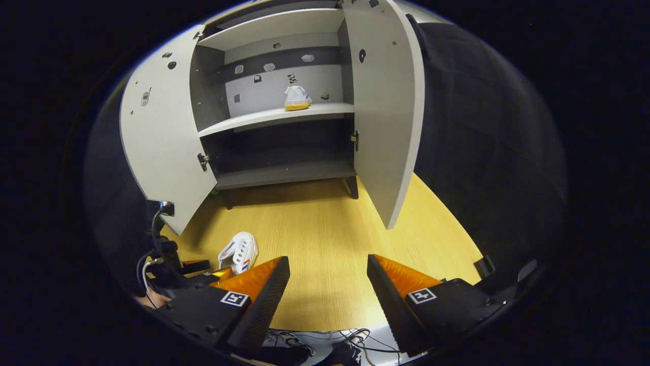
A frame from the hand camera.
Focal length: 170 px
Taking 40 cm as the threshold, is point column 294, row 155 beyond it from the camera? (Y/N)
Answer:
Y
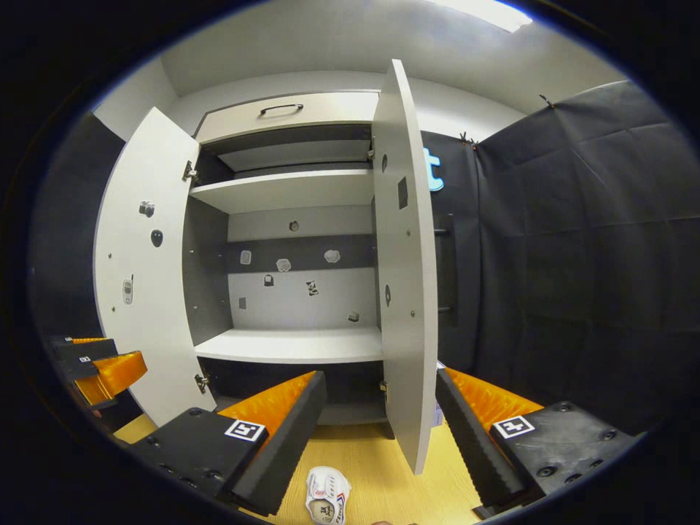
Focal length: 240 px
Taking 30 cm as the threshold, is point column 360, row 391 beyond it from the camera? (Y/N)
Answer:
Y
